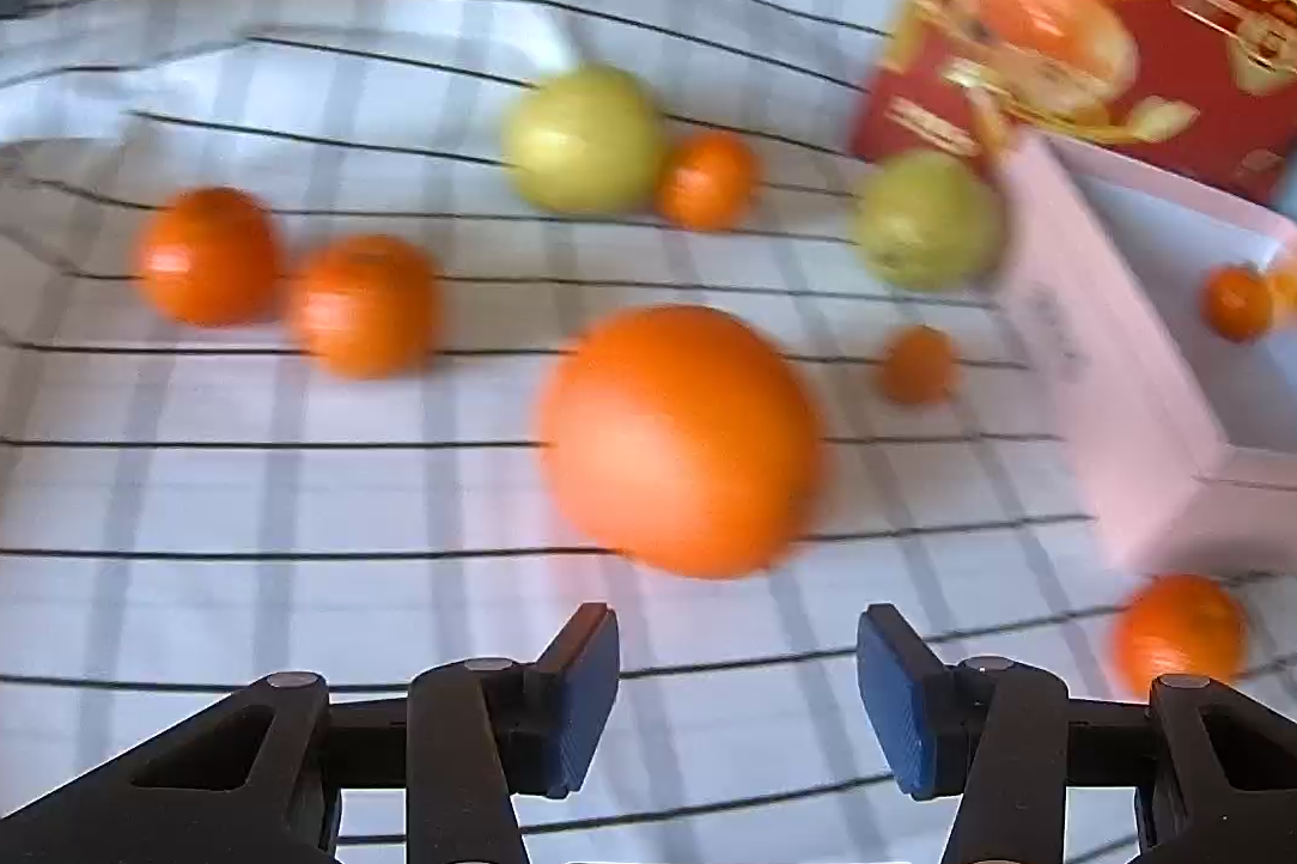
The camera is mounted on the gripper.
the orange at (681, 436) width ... 0.071 m
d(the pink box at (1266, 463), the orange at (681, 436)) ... 0.194 m
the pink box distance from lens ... 0.255 m
